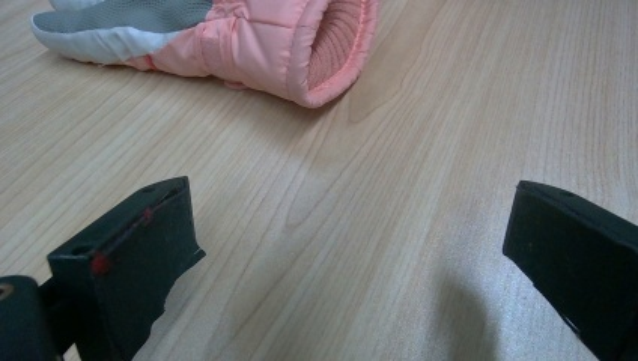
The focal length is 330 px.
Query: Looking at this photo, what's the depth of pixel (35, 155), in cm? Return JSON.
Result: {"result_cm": 15.5}
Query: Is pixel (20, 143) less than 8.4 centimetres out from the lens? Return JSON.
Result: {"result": false}
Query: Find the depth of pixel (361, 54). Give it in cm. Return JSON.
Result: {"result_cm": 16.4}
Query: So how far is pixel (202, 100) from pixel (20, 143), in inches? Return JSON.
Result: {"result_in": 3.6}
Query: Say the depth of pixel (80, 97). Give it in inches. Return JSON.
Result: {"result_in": 7.0}
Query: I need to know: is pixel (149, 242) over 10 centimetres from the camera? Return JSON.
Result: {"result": false}
